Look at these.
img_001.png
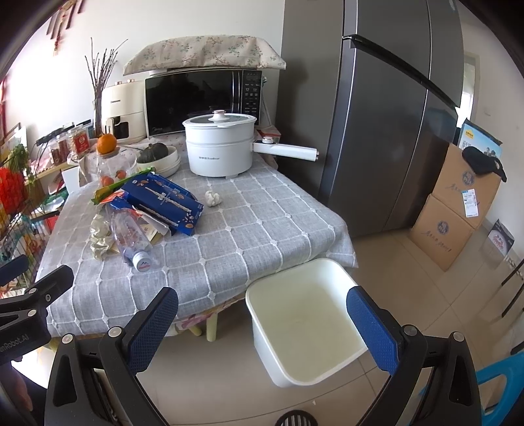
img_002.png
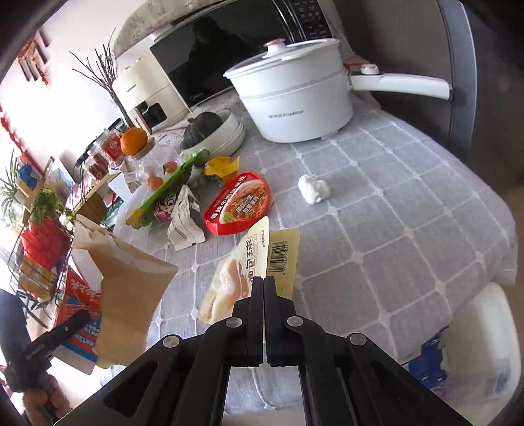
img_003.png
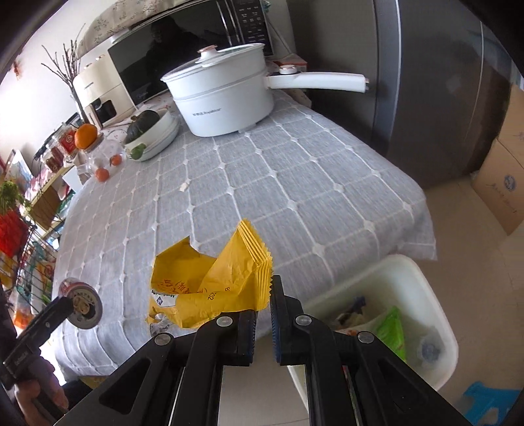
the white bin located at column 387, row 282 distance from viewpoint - 28.9 cm
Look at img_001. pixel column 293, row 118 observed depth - 79.8 cm
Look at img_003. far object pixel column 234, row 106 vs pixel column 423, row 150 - pixel column 423, row 150
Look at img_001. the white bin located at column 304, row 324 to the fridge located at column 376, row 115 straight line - 68.5 cm
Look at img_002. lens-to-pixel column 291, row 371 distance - 15.9 cm
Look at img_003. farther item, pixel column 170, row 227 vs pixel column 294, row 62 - pixel column 294, row 62
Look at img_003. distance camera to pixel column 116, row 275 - 25.8 cm
